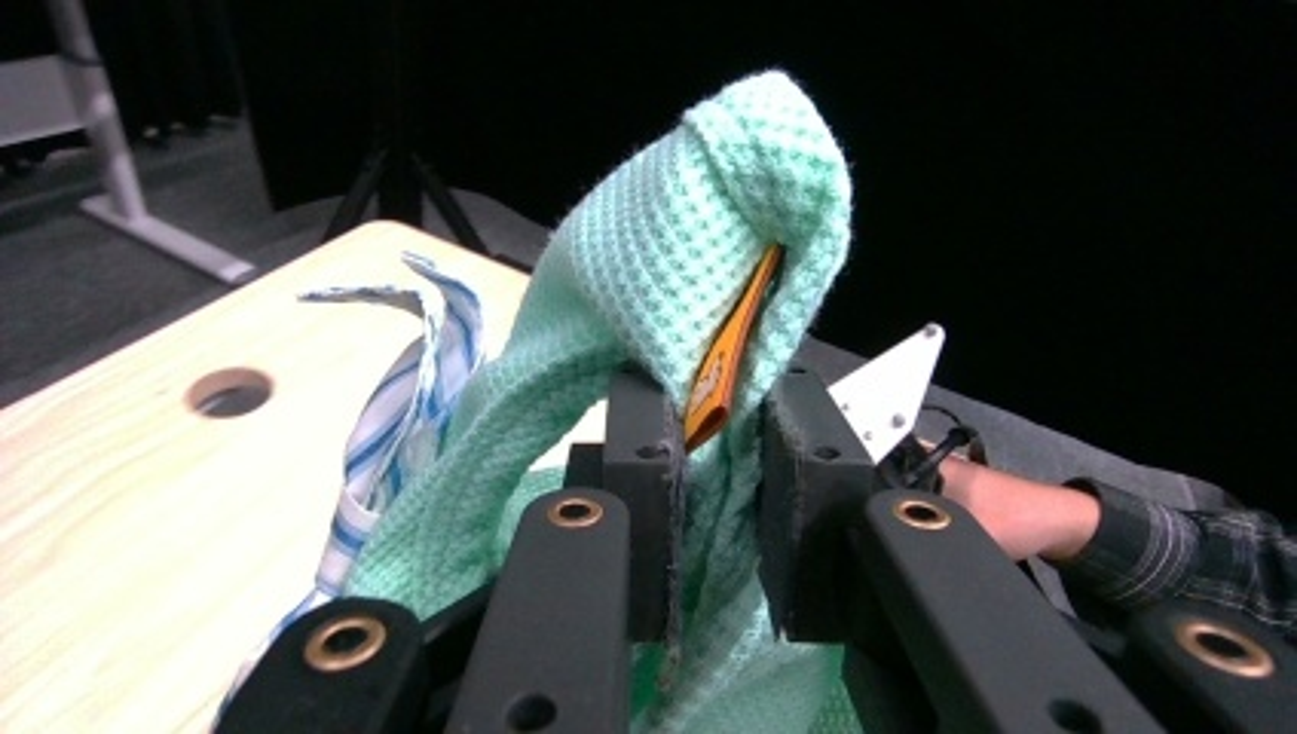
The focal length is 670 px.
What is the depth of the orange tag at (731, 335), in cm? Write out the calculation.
Physical size ≈ 2.7 cm
Endpoints: (694, 447), (753, 270)
Apparent size = √((753 - 694)² + (447 - 270)²) = 187 px
Distance from the camera = focal length · physical size / apparent size = 670 · 2.7 / 187 = 9.7 cm
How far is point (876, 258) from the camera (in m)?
1.135
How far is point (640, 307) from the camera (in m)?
0.097
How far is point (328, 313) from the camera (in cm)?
51.3
